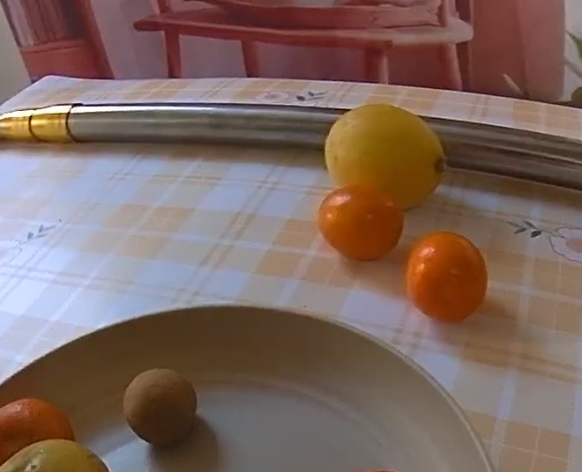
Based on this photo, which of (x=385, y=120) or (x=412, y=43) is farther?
(x=412, y=43)

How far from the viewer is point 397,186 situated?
323mm

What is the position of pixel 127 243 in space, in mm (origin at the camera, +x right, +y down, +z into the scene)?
(-88, 3, 353)

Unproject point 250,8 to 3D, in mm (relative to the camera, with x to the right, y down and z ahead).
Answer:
(-40, -303, 842)

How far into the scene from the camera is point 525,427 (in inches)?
8.88

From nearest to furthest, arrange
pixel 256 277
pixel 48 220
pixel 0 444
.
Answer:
pixel 0 444 < pixel 256 277 < pixel 48 220

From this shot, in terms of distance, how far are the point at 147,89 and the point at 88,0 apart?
1.490 ft

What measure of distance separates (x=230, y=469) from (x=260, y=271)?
119mm

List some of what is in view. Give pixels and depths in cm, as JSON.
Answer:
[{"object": "cream plate", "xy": [396, 392], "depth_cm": 21.8}]

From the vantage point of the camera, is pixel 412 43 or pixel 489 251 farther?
pixel 412 43

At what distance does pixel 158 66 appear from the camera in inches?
37.66

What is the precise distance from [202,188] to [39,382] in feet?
0.598

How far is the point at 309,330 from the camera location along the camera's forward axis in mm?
241

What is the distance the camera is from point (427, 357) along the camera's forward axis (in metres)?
0.259

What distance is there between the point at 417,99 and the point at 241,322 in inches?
11.31

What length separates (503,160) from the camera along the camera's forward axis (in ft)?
1.170

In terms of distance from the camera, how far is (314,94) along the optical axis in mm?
501

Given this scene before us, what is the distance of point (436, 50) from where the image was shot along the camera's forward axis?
77.1cm
